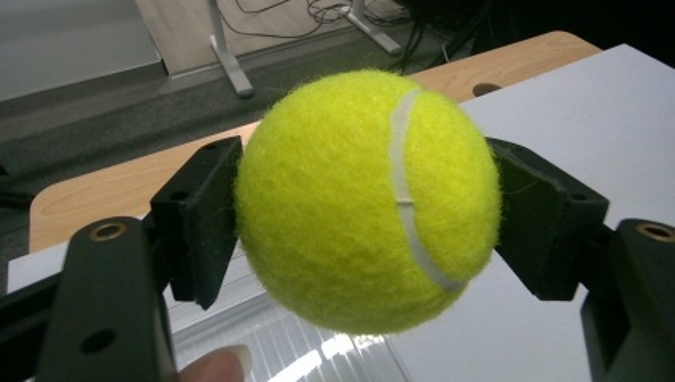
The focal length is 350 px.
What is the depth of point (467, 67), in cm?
51.9
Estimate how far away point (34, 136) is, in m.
1.350
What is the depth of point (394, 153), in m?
0.075
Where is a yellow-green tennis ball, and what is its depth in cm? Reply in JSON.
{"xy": [368, 202], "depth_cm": 7.4}
